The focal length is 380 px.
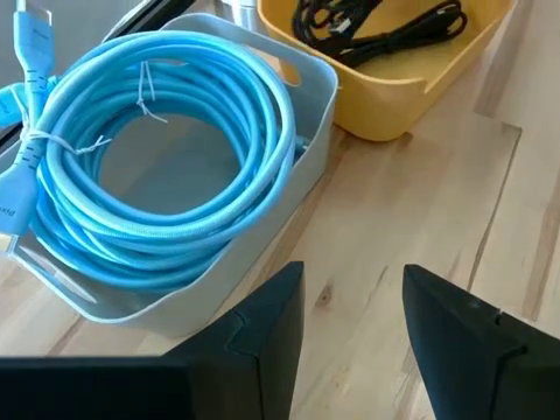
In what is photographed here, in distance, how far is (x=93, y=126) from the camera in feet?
0.805

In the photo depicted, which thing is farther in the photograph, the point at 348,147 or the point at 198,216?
the point at 348,147

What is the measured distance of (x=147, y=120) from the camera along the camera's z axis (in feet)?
0.964

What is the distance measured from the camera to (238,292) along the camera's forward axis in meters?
0.261

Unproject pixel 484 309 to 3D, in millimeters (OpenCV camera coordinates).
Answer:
(41, 20, 71)

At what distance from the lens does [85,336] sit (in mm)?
259

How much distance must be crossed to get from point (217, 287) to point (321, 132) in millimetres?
114

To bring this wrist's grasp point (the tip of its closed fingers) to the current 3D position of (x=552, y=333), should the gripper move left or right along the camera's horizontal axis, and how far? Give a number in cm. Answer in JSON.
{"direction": "right", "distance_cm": 14.8}

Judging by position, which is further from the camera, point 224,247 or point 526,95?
point 526,95

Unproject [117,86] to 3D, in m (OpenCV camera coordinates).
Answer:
(-0.101, -0.077, 0.247)

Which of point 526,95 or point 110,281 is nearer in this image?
point 110,281

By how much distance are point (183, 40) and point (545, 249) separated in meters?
0.275

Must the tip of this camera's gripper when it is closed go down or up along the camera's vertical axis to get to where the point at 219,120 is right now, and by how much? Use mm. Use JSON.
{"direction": "up", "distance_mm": 80}

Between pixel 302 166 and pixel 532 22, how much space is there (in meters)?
0.302

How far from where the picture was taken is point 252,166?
22.2 centimetres

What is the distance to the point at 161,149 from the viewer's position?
31.8cm

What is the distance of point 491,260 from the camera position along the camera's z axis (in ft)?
0.803

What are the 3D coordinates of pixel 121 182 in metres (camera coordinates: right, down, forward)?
(-0.120, -0.021, 0.302)

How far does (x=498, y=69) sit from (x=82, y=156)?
0.343m

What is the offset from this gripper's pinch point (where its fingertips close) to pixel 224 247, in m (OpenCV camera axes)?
(-0.052, 0.001, 0.110)

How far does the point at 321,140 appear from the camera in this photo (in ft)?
0.810

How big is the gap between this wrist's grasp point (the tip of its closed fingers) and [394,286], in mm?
153

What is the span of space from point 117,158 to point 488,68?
324 mm

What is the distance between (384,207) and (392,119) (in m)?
0.064

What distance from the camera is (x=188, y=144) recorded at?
0.326m
